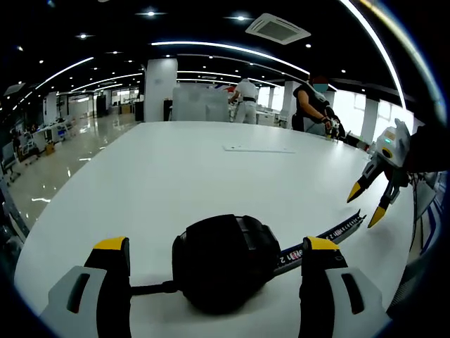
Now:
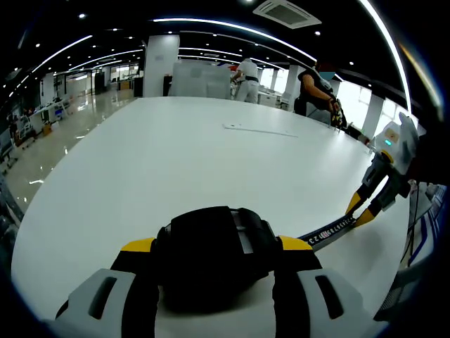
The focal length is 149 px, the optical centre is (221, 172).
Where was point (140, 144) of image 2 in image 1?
[145, 166]
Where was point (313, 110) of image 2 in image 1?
[310, 124]
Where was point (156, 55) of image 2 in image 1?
[155, 78]
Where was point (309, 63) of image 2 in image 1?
[303, 76]
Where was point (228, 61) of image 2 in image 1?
[225, 83]
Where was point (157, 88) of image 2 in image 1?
[157, 112]
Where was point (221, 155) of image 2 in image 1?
[224, 176]
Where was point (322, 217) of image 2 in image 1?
[324, 224]
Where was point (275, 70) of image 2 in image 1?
[272, 87]
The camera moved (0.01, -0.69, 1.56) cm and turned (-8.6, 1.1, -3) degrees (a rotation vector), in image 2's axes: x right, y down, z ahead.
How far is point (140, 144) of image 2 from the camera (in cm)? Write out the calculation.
In image 1: (145, 166)
Lens distortion: too large to triangulate
Estimated depth ≈ 31.4 cm
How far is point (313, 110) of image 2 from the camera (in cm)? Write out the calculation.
In image 1: (310, 124)
Lens distortion: too large to triangulate
Estimated depth ≈ 117.2 cm
